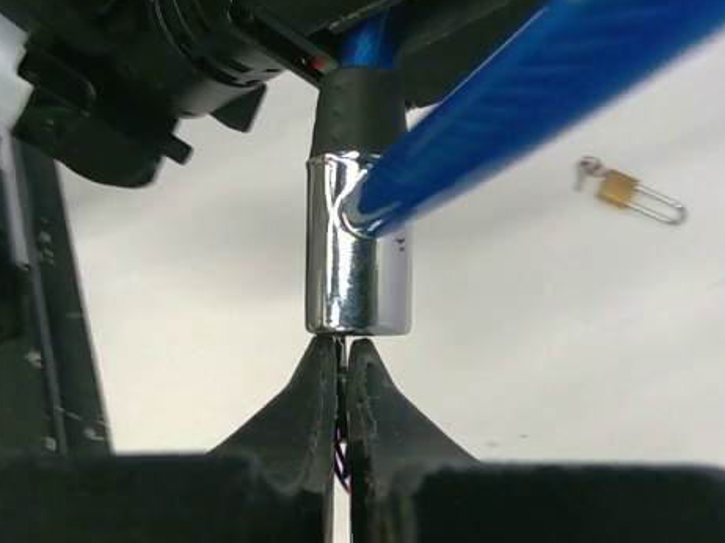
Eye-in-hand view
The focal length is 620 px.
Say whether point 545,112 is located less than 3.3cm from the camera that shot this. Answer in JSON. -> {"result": false}
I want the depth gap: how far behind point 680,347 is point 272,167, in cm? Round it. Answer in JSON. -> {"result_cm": 11}
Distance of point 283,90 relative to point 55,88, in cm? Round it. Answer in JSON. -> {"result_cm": 40}
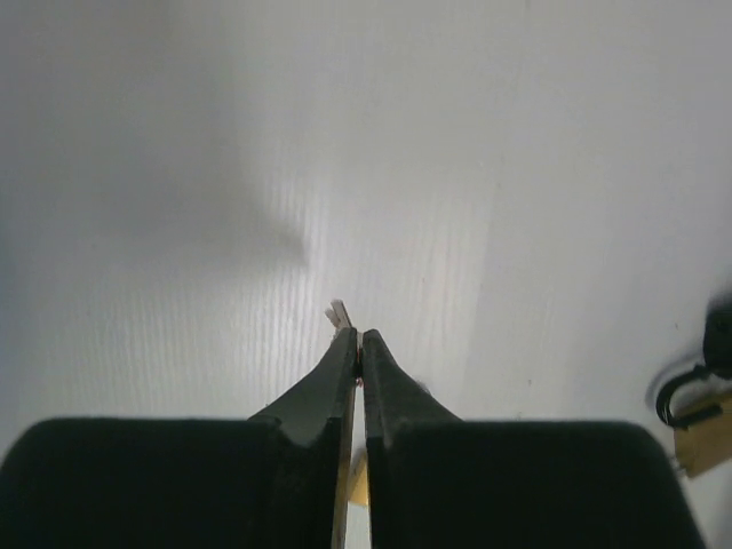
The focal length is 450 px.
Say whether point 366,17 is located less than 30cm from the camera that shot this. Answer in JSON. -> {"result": true}
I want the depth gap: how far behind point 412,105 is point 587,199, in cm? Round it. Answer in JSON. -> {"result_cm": 5}
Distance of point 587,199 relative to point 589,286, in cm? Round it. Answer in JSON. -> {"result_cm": 5}
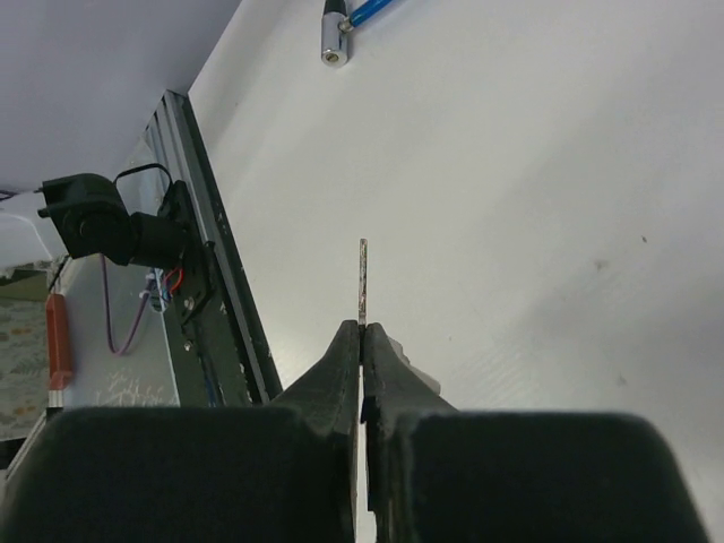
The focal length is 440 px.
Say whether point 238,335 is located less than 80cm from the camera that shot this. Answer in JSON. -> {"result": true}
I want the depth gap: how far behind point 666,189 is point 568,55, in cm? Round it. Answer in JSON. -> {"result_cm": 5}
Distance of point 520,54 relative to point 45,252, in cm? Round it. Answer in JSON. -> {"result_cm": 46}
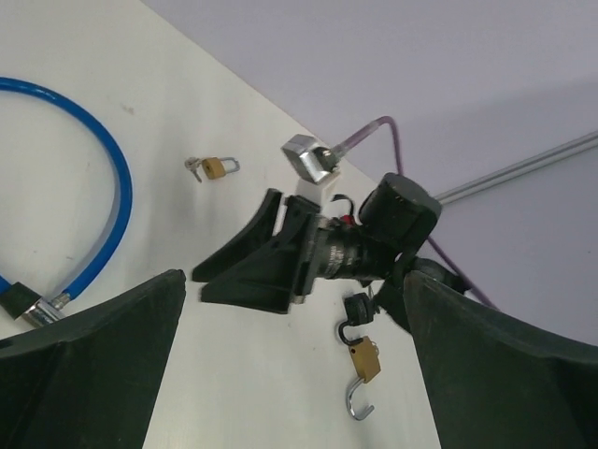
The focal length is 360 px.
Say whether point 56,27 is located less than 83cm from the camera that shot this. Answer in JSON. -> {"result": true}
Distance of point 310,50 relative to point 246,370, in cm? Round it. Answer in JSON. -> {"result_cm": 52}
